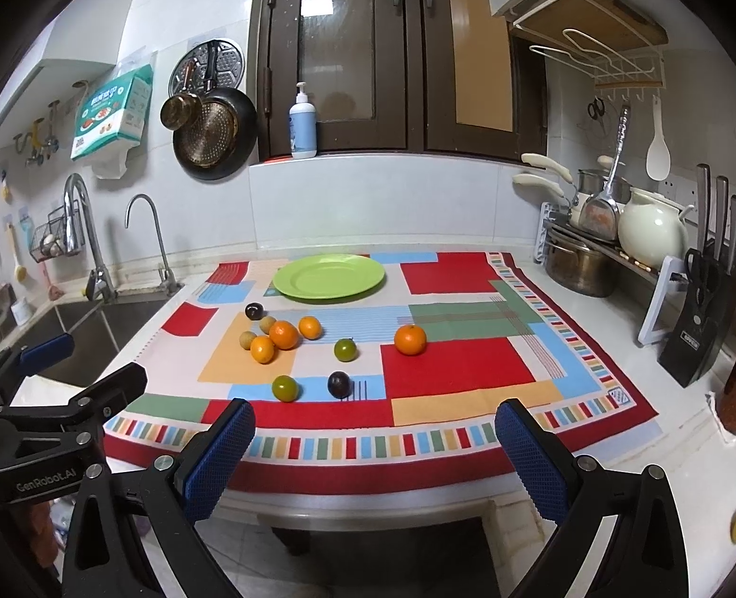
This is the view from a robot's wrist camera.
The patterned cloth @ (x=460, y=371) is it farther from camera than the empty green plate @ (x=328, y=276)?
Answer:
no
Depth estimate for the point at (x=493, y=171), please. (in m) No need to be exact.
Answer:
0.60 m
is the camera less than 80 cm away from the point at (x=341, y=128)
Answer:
yes
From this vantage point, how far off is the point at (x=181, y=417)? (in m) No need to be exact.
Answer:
0.26 m
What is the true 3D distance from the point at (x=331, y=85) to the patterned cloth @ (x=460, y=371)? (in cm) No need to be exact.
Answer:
69 cm
